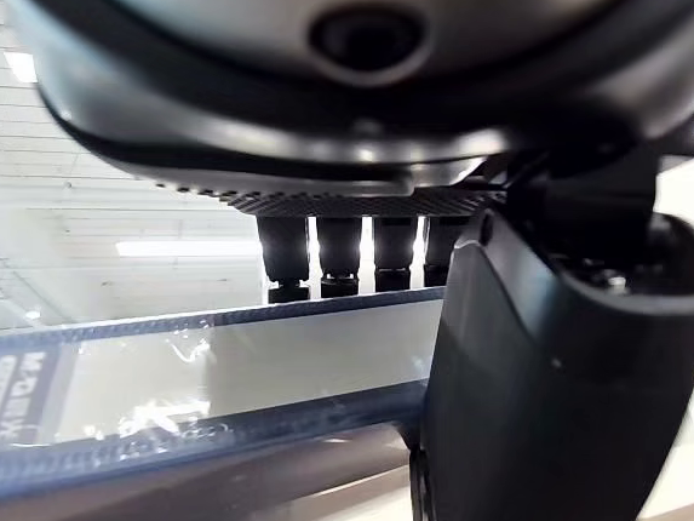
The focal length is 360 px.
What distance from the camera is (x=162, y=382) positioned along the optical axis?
91 mm

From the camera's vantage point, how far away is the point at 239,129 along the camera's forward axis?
0.159ft

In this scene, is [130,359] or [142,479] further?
[130,359]

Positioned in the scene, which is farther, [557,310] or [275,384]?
[275,384]

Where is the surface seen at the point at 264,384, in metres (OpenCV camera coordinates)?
(-0.021, 0.031, 0.090)

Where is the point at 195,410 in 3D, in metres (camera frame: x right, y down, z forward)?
(-0.036, 0.035, 0.086)

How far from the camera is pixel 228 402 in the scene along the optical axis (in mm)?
87

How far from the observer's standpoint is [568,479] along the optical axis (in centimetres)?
4.4

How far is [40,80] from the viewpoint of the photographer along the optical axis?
0.05 m

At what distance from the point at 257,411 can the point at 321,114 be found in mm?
69

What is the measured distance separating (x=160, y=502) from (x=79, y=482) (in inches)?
0.65

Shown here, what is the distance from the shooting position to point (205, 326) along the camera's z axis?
4.06 inches

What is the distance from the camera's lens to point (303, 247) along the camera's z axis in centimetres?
10.9

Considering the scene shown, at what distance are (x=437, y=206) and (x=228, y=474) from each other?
2.93 inches

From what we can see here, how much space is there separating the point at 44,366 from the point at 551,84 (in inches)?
4.87

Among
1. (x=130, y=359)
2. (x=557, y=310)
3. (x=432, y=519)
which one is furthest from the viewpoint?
(x=130, y=359)

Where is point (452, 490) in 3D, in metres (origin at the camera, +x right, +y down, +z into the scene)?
(0.019, 0.041, 0.061)

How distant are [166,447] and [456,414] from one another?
0.06m

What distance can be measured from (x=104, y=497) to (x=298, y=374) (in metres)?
0.05

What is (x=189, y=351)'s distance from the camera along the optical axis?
0.10m

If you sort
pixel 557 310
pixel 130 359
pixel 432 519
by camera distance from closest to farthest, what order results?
pixel 557 310 < pixel 432 519 < pixel 130 359

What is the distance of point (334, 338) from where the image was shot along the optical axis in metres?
0.10

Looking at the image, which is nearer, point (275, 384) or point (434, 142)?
point (434, 142)
